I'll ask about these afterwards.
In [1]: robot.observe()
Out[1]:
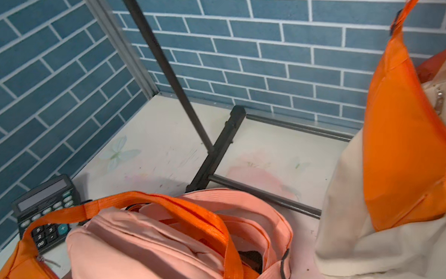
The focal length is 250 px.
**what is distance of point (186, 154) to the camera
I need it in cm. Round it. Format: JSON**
{"result_cm": 66}

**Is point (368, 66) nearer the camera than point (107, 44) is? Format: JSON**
{"result": true}

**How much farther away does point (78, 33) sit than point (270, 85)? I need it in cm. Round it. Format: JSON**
{"result_cm": 12}

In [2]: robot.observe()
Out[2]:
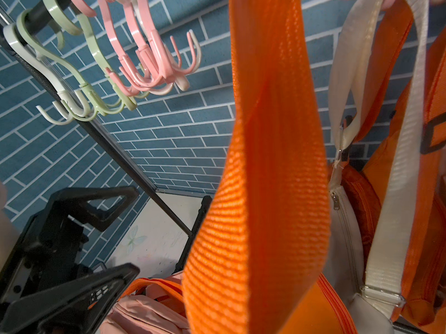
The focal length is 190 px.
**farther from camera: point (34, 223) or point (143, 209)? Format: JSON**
{"result": "point (143, 209)"}

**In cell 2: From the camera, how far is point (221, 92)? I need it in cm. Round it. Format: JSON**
{"result_cm": 43}

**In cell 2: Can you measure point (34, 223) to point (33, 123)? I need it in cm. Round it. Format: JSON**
{"result_cm": 59}

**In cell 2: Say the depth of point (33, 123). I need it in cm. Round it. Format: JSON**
{"result_cm": 58}

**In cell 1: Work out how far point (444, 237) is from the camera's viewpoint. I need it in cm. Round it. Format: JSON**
{"result_cm": 20}

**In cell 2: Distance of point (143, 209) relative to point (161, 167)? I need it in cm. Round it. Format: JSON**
{"result_cm": 20}

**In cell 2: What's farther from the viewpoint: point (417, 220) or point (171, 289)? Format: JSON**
{"result": "point (171, 289)"}

